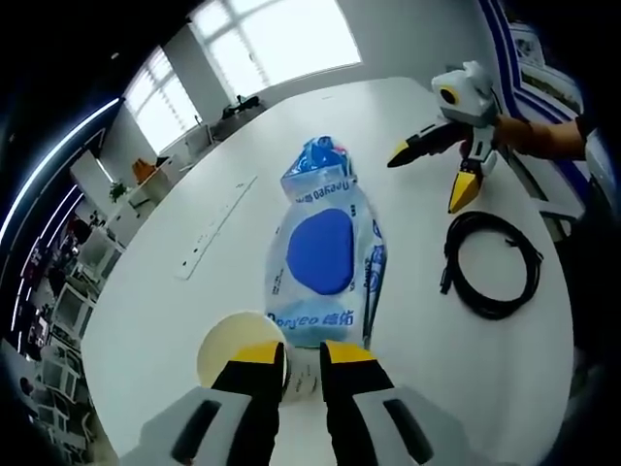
The spot at pixel (246, 188) from the spot at pixel (223, 347), distance? Measure in cm. Just the number.
39.7
The spot at pixel (143, 273) from the spot at pixel (154, 218), distance? Measure in cm. Just the number.
33.4
The spot at pixel (378, 356) from the spot at pixel (336, 183), distance? Measure in cm. Just the number.
21.9
Let me know the depth of the spot at pixel (154, 218). Measure in cm. Just the number.
63.9
Compare the depth of the spot at pixel (336, 183) and the spot at pixel (249, 115); which is closer to the camera?
spot at pixel (336, 183)
Work out how far the spot at pixel (246, 188) is from the camera's viewpoint. Measure in cm. Just the number.
45.0
Tell me how far into the scene the spot at pixel (143, 273) sits, measured from the camera. Measure in cm. Just the number.
41.0
Between the spot at pixel (378, 356) and the spot at pixel (223, 347), which is nearer the lens?
spot at pixel (223, 347)
